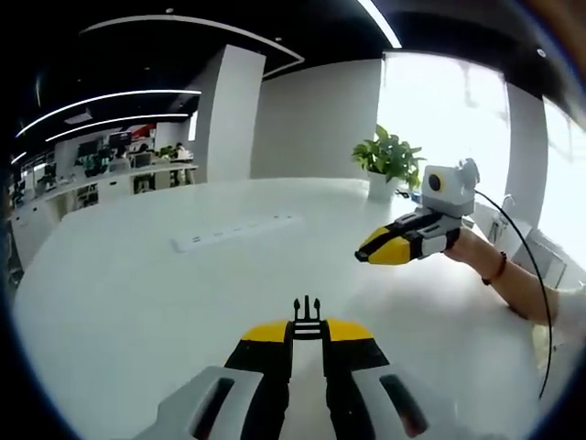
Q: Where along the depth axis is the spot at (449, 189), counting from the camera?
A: 17.9 cm
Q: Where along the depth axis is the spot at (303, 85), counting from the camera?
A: 238.1 cm
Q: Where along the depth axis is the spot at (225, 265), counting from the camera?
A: 24.2 cm
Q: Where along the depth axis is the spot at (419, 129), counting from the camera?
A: 167.0 cm
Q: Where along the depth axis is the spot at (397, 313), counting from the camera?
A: 19.3 cm
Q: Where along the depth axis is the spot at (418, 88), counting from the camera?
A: 148.4 cm
